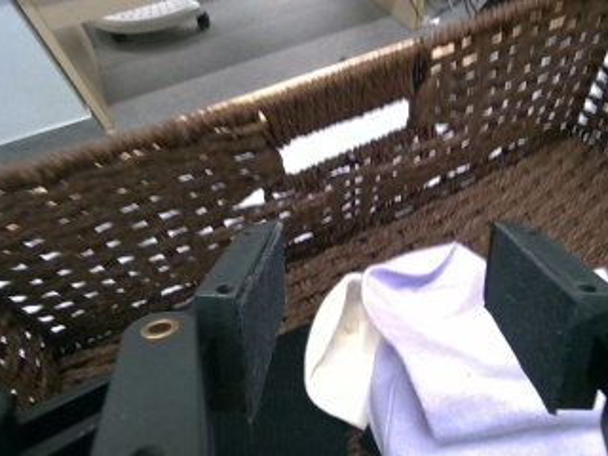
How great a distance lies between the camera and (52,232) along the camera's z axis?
0.626ft

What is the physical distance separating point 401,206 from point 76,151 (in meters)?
0.186

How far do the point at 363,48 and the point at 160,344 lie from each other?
63.78 inches

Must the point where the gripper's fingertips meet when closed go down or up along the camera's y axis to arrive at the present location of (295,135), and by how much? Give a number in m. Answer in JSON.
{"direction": "up", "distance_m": 0.053}

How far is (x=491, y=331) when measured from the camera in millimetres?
191

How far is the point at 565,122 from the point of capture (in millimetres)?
280

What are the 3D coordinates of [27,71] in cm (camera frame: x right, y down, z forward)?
(-77.0, -44.0, 123.1)

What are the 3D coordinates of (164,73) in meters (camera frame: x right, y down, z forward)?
(-0.508, -0.570, 1.569)

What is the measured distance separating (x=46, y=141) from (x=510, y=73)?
1.519m

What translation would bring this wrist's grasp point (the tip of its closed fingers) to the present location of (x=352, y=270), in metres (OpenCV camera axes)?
(0.009, 0.018, 0.137)

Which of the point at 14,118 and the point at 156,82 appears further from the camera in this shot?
the point at 156,82

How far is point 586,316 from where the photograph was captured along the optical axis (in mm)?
65

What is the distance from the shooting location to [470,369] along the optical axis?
0.507ft

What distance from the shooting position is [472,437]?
14.7 centimetres

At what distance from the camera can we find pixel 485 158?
27.1cm

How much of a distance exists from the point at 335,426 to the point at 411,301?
7.1 cm

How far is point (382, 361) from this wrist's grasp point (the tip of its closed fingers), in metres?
0.091

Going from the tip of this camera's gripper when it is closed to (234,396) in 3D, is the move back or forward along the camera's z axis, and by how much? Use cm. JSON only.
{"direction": "back", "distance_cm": 3.7}

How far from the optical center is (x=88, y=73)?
145.6 centimetres

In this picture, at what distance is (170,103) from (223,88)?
186 mm

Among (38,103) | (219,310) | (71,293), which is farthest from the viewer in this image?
(38,103)

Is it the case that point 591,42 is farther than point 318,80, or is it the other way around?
point 591,42

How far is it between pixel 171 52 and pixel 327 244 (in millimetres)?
1641

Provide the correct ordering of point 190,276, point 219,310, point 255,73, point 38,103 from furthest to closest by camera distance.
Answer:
point 255,73
point 38,103
point 190,276
point 219,310

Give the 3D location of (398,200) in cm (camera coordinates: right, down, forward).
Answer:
(6.3, -1.8, 27.1)

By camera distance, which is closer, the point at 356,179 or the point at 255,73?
the point at 356,179

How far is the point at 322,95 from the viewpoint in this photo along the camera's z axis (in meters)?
0.195
